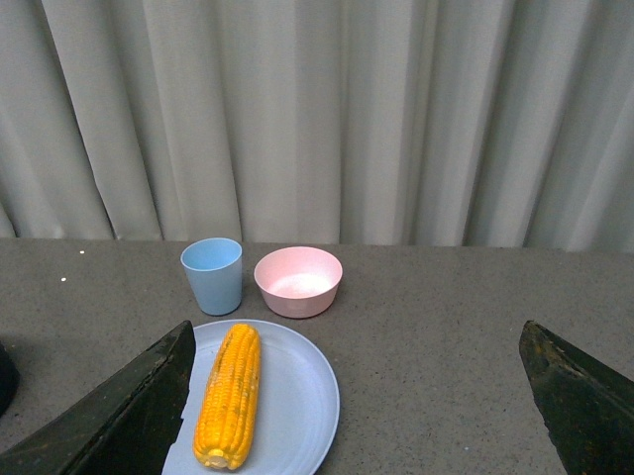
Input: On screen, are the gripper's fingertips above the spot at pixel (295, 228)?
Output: no
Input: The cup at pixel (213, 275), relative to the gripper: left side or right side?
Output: left
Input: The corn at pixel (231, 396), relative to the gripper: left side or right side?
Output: left
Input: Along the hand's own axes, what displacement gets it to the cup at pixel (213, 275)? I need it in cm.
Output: left 14 cm; down 21 cm; forward 32 cm
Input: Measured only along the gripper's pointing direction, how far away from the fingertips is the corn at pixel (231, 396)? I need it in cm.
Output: 16 cm
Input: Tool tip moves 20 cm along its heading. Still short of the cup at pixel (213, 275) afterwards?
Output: yes
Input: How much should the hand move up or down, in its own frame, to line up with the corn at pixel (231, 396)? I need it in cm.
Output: down 23 cm
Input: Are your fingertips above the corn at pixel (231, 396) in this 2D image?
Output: yes
